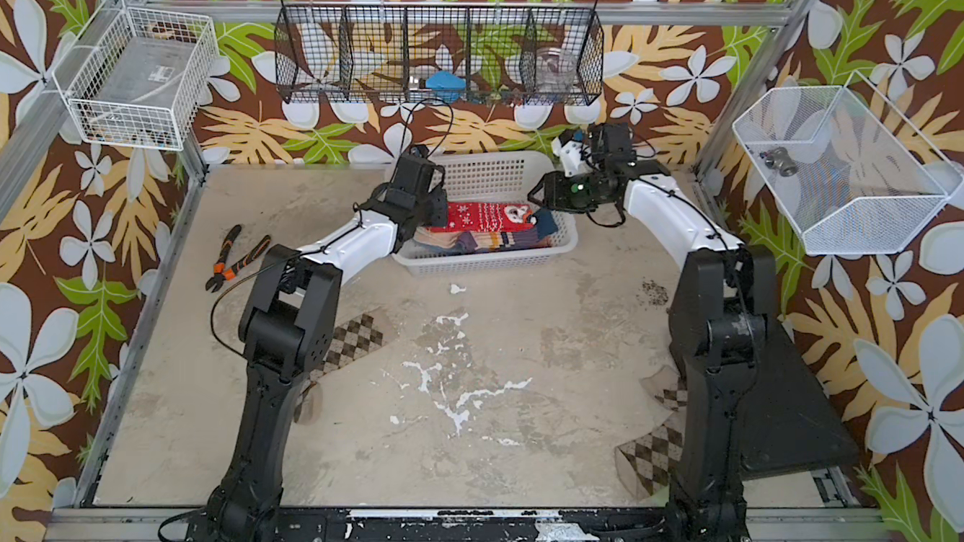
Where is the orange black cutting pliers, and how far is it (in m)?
(263, 242), 1.074 m
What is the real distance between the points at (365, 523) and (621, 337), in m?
0.535
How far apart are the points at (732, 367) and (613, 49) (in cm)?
65.6
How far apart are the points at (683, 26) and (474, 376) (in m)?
0.750
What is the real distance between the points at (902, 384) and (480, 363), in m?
0.601
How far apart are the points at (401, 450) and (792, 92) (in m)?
0.936
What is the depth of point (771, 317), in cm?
58.9
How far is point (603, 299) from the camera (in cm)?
101.2
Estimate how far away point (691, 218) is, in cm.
65.4
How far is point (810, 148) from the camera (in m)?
0.897
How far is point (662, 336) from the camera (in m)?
0.957
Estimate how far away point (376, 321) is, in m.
0.981
